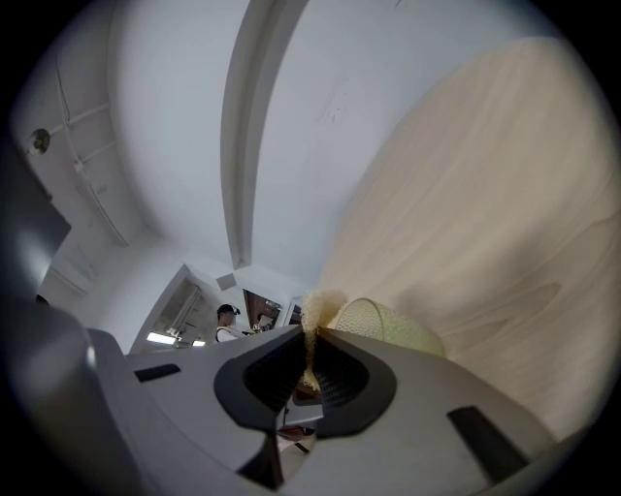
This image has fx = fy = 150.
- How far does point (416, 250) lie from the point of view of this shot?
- 20.3 centimeters
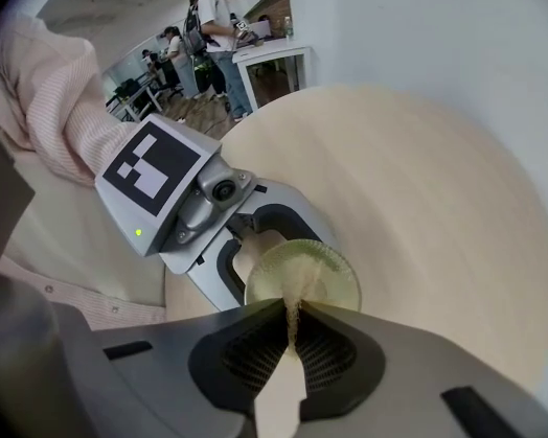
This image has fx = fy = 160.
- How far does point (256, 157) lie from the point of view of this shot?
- 29.7 centimeters
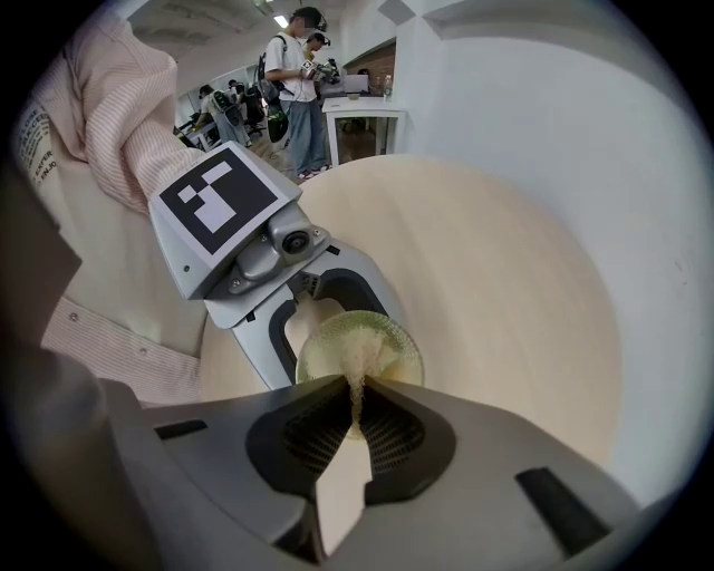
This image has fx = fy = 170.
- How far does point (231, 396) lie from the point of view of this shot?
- 17.3 centimeters
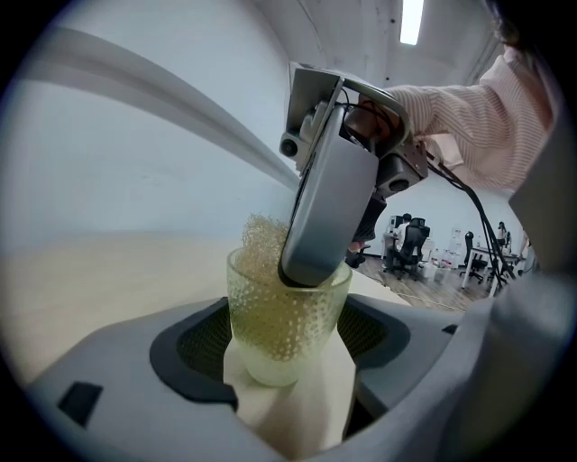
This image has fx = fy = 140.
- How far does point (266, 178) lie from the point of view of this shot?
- 133.9 centimeters
